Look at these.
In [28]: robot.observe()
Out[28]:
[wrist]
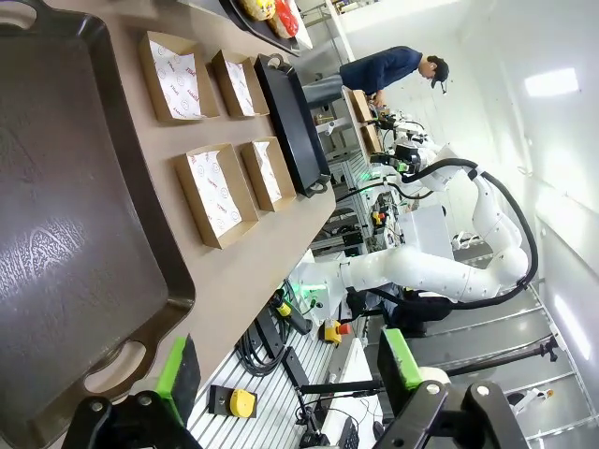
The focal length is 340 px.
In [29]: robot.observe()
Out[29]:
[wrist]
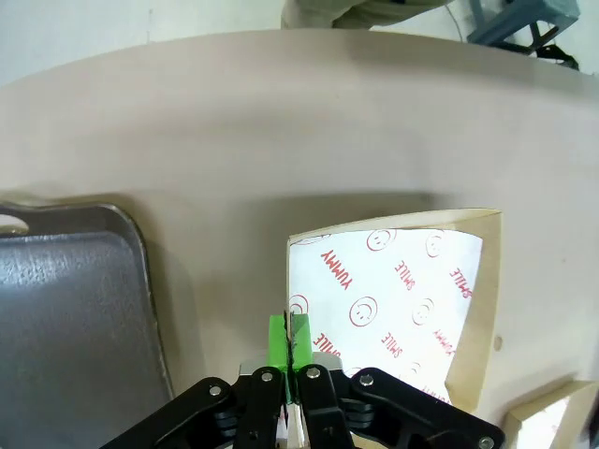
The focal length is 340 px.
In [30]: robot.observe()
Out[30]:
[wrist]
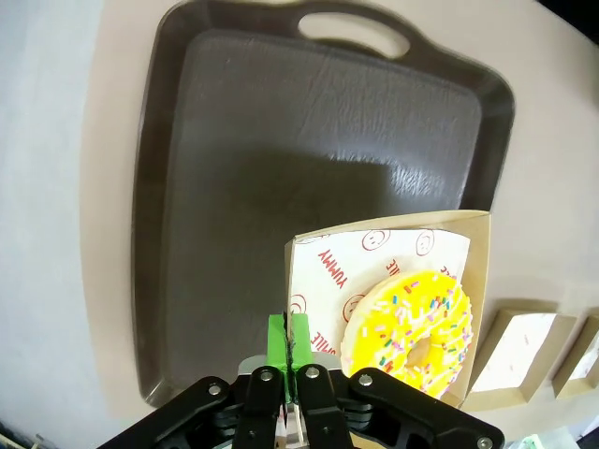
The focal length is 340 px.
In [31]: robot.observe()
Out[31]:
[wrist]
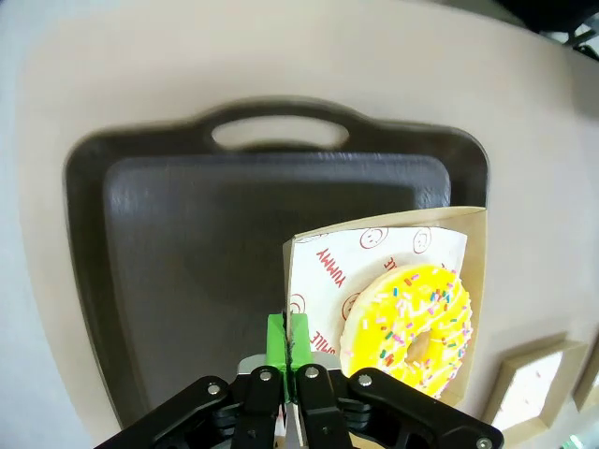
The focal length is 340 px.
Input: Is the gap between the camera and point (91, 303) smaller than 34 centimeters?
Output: Yep.
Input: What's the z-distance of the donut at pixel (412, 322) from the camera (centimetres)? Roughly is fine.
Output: 16
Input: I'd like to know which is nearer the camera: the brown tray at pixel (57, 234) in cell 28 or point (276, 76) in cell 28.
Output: brown tray at pixel (57, 234) in cell 28
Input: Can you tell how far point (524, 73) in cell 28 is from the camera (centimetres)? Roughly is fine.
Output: 273
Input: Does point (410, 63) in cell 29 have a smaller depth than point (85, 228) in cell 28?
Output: Yep.
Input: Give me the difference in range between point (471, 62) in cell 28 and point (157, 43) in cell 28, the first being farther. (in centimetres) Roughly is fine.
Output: 340
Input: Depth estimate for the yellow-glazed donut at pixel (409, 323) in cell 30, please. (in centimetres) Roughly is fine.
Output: 16
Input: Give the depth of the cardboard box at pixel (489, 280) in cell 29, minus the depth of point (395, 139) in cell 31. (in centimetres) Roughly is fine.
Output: -3
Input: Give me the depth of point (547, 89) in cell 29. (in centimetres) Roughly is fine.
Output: 22
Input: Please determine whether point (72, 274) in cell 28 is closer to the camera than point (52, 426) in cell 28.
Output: Nope.
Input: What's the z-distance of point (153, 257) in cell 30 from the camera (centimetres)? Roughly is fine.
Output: 27
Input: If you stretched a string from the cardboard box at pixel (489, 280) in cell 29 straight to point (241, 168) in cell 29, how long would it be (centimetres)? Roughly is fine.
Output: 17
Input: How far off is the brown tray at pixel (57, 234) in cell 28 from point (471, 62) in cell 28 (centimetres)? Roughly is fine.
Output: 497
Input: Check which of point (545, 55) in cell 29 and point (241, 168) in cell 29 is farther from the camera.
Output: point (545, 55) in cell 29
